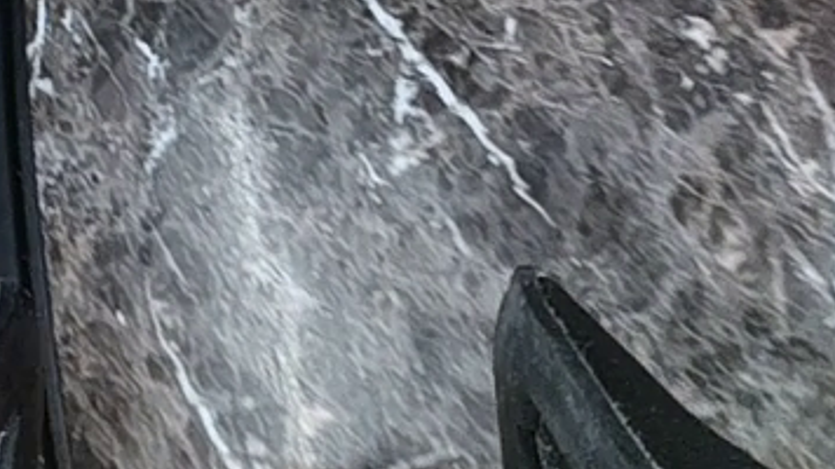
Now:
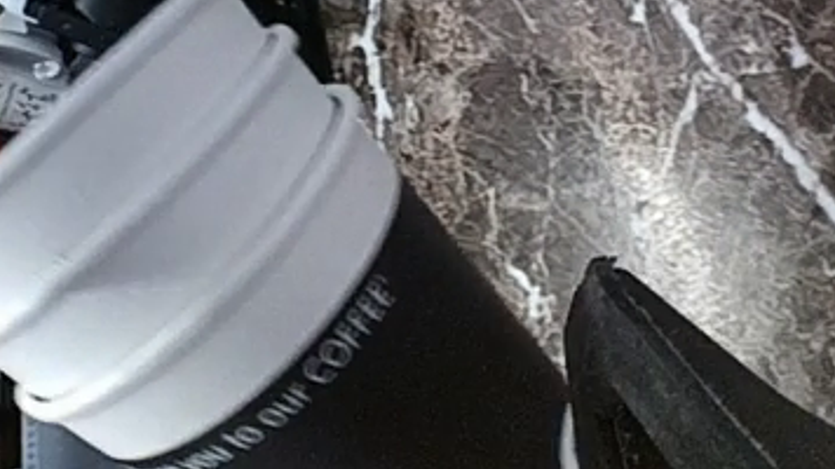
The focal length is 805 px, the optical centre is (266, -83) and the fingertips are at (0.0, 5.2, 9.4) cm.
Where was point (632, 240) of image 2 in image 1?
[233, 24]
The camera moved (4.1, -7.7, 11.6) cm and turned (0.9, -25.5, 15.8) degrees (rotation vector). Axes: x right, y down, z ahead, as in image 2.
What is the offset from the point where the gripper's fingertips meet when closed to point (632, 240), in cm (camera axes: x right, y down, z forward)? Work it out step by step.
Same point in image 1: (233, 24)
Lens distortion: too large to triangulate
Depth ≈ 25.2 cm
Right of the camera ≈ 13.1 cm
Down from the camera ≈ 11.5 cm
From the fingertips = (right, down, depth) - fingertips = (13.1, 11.5, 25.2) - (0.0, 5.2, 9.4) = (13.1, 6.3, 15.8) cm
Would the fingertips close on that exact spot? no
